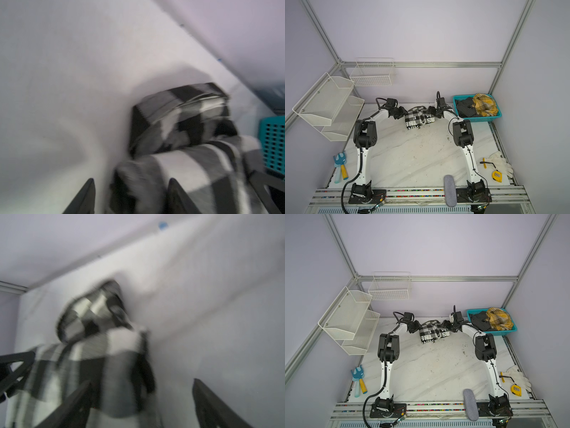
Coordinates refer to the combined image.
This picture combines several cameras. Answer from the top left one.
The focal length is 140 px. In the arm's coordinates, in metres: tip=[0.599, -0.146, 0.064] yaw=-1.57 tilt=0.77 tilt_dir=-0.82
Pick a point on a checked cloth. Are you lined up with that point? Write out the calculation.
Checked cloth: at (185, 121)
Where the gripper would land if lowered vertically: (108, 170)
Error right in the image ≈ 0.085 m
Error up in the image ≈ 0.038 m
Image right, in the arm's axes = (cos(yaw), sin(yaw)) = (cos(-1.57), sin(-1.57)) = (0.001, -1.000)
Image up, in the arm's axes = (-sin(yaw), cos(yaw)) = (1.000, 0.001)
Move = error right * image right + error up * image up = 0.085 * (0.001, -1.000) + 0.038 * (1.000, 0.001) = (0.038, -0.085) m
Goal = tip + move = (0.599, -0.146) + (0.038, -0.085) = (0.637, -0.231) m
Length of the move = sqrt(0.038^2 + (-0.085)^2) = 0.093 m
Lined up (within 0.02 m)? 0.093 >= 0.02, so no
